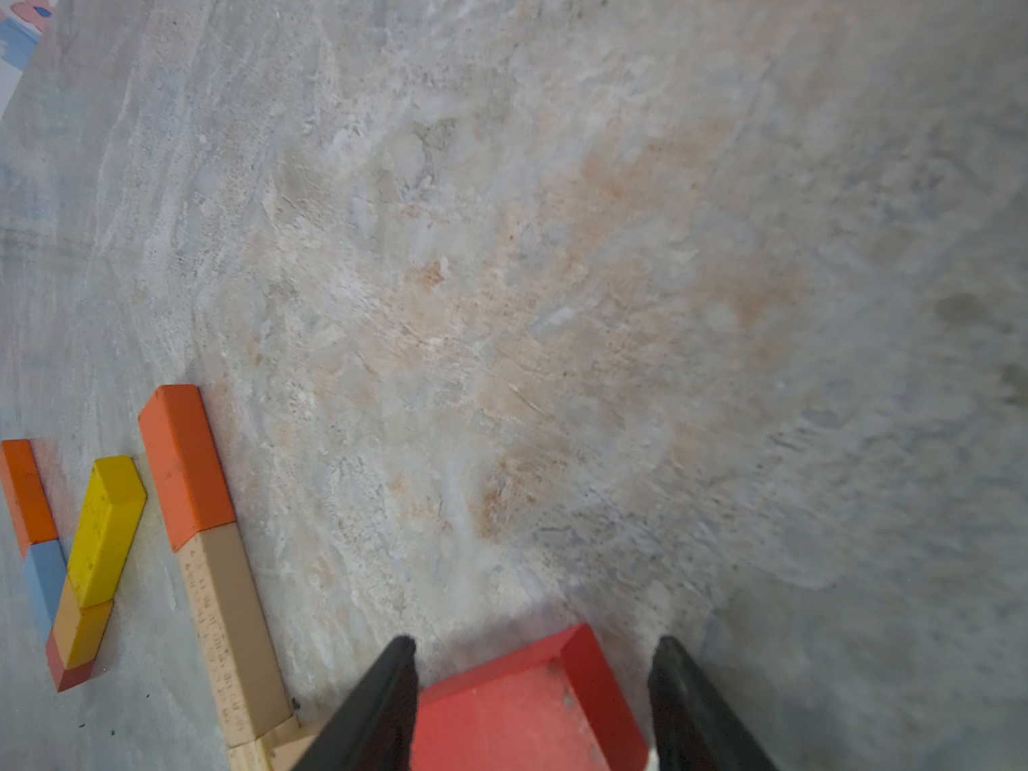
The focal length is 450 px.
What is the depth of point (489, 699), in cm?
10.6
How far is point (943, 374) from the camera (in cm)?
7.2
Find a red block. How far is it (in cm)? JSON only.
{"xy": [528, 734], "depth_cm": 10.1}
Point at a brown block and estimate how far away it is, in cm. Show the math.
Position in the image: (245, 678)
Edges: (200, 644), (265, 625)
Apparent size = √((265 - 200)² + (644 - 625)²) = 68 px
True size ≈ 2.7 cm
Depth = focal length × true size / apparent size = 450 × 2.7 / 68 = 17.9 cm
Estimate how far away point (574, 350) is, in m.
0.105
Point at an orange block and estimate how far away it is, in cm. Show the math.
Position in the image: (178, 442)
Edges: (161, 386), (203, 530)
Apparent size = √((203 - 161)² + (530 - 386)²) = 150 px
True size ≈ 5.9 cm
Depth = focal length × true size / apparent size = 450 × 5.9 / 150 = 17.7 cm
